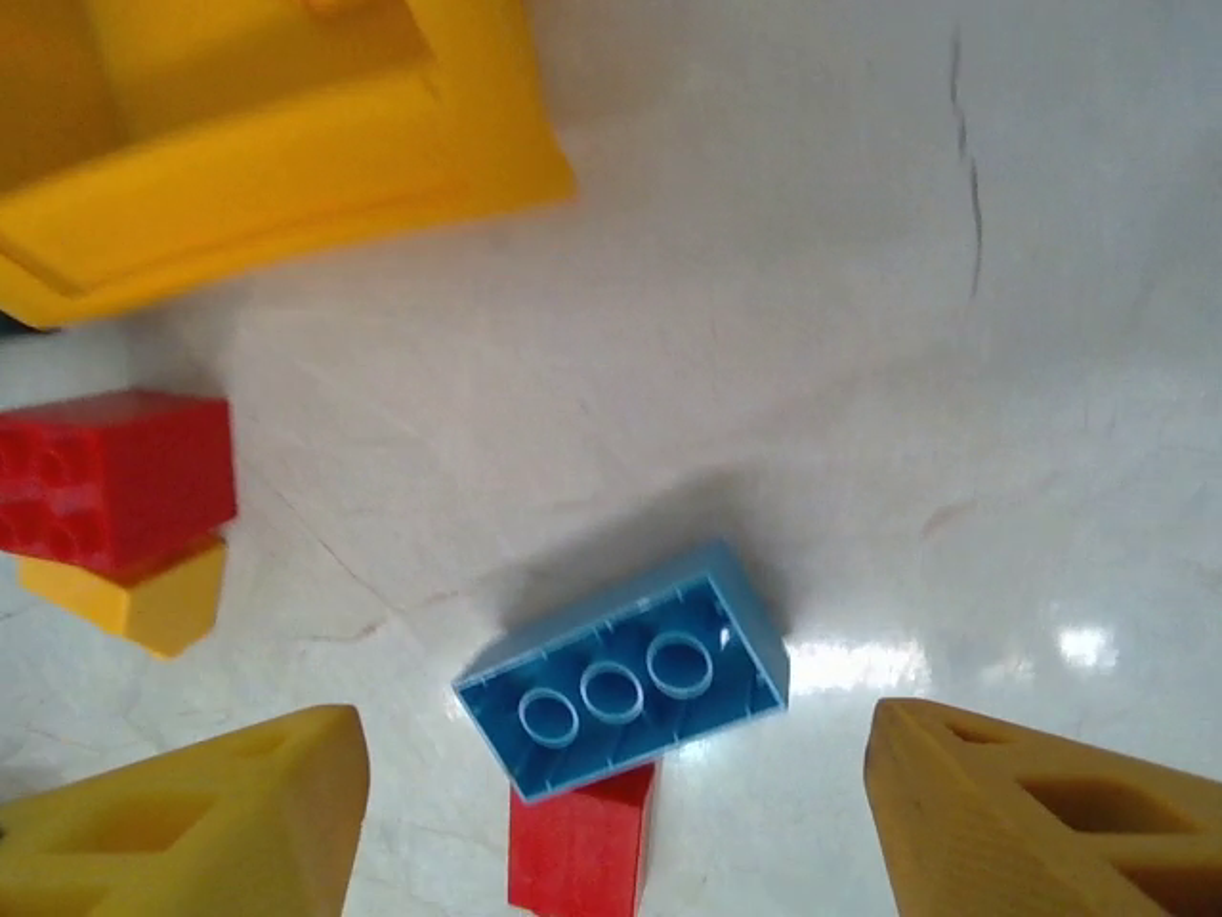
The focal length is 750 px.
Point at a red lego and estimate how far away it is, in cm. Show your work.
Pixel: (579, 845)
Opposite edges: (510, 840), (646, 840)
Size in the image = 646 - 510 = 136 px
True size ≈ 3.3 cm
Depth = focal length · true size / size in the image = 750 · 3.3 / 136 = 18.2 cm
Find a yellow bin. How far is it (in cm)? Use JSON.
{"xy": [193, 142], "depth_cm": 12.0}
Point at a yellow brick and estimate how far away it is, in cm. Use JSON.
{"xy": [163, 606], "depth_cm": 18.1}
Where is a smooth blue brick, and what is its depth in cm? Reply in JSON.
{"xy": [579, 663], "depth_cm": 16.2}
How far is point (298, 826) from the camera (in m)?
0.075
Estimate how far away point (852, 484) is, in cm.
15.2
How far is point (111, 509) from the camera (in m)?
0.156
